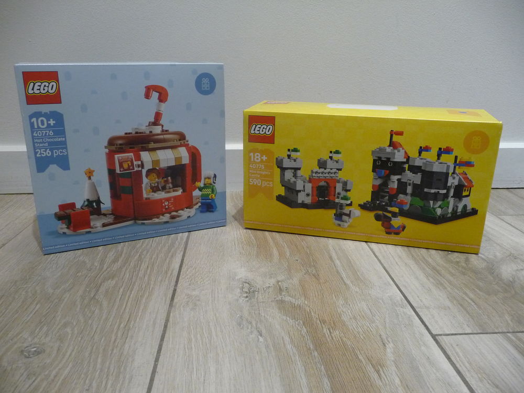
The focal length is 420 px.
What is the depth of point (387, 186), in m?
0.459
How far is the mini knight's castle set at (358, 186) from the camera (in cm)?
50.3
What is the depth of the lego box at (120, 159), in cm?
48.3
